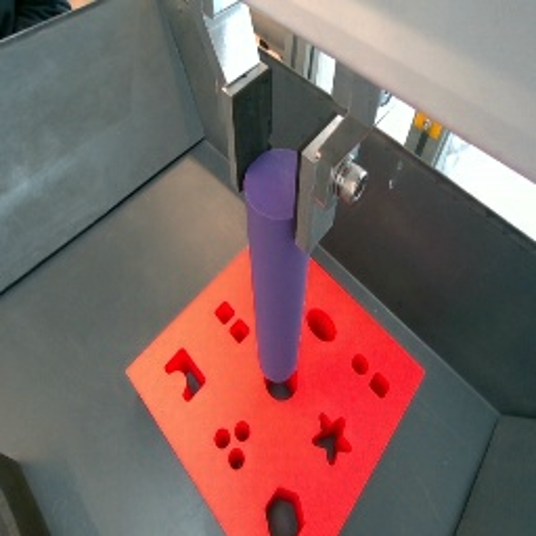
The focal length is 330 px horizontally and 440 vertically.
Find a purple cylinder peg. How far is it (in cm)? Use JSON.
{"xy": [277, 264], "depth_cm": 15.8}
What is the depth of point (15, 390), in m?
0.373
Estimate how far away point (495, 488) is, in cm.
32.4
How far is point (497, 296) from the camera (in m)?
0.331
